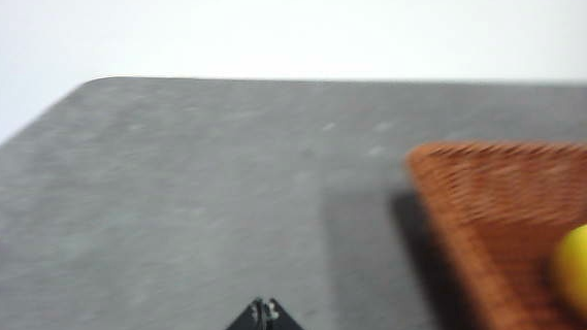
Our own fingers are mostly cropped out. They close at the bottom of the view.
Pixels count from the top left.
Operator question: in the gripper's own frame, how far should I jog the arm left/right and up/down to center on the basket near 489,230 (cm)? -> right by 17.6 cm, down by 6.5 cm
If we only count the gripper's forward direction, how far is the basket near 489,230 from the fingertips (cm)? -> about 22.8 cm
